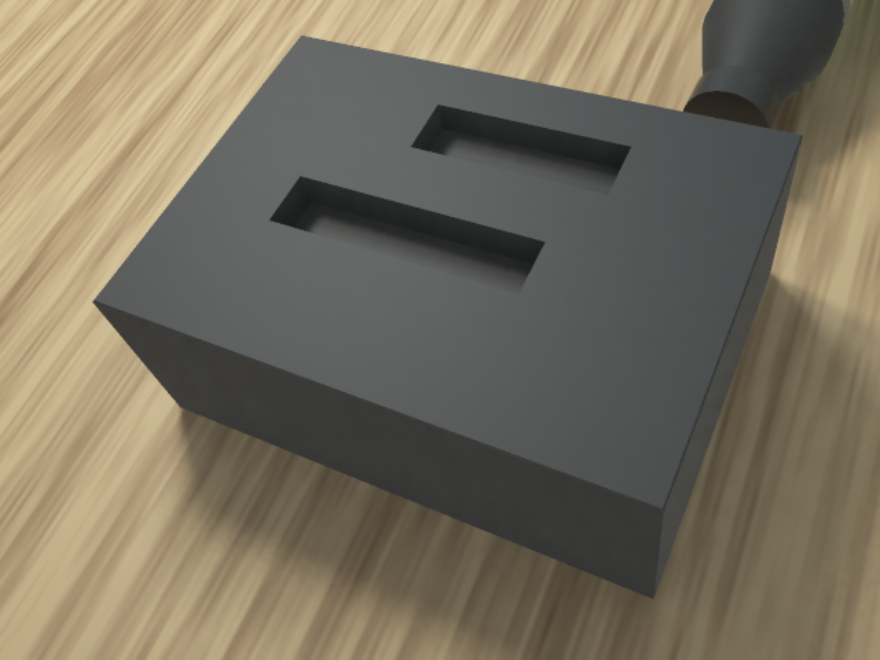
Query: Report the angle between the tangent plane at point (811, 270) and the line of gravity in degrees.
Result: 90
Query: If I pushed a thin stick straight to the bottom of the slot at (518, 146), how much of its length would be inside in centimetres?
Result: 1
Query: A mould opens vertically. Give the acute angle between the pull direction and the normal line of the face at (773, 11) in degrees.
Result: 21
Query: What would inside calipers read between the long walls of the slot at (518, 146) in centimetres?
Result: 2
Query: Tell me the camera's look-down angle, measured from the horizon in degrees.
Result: 55
